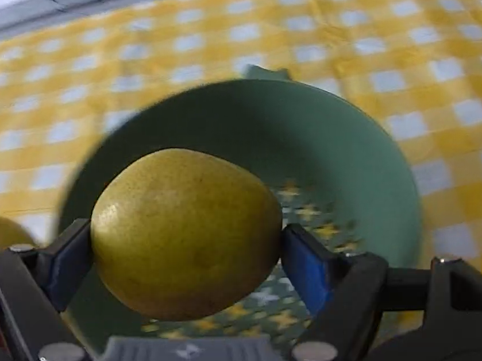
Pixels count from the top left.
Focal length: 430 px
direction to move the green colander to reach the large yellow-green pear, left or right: left
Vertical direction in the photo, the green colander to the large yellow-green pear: down.
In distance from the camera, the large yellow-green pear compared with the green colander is closer.
